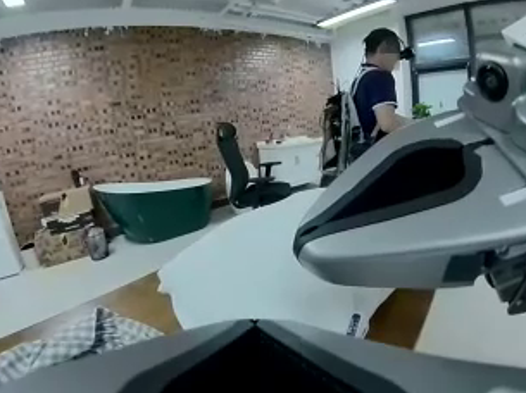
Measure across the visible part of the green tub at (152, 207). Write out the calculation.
True size ≈ 112.0 cm
Edge pixels: (107, 214), (210, 208)
Size in the image = √((210 - 107)² + (214 - 208)²) = 103 px
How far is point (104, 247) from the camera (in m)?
2.362
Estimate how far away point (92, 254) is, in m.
2.294
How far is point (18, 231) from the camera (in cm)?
222.6
